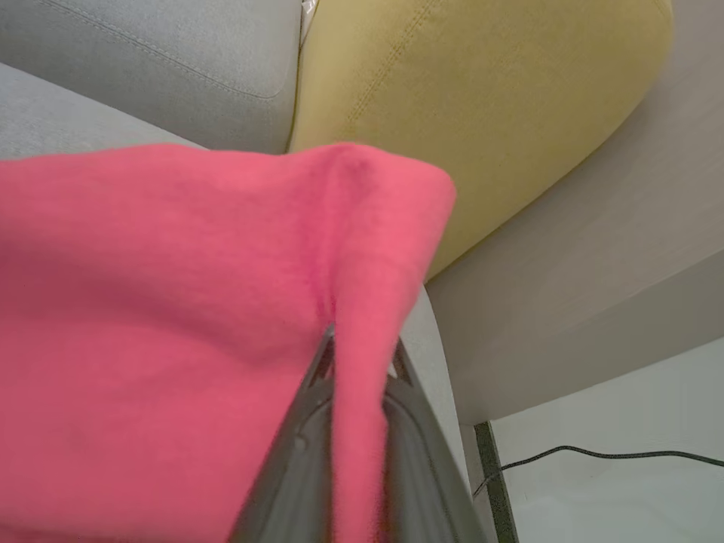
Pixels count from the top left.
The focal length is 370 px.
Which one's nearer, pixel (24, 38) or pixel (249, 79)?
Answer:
pixel (24, 38)
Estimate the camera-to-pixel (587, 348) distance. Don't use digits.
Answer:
forty-nine centimetres
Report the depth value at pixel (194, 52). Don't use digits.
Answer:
forty-four centimetres
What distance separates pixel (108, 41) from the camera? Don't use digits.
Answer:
thirty-eight centimetres
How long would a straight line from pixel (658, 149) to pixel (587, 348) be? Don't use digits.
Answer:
twenty-five centimetres
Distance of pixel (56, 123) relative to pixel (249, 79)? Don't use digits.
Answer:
twenty-eight centimetres
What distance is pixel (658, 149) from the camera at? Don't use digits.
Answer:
forty-two centimetres
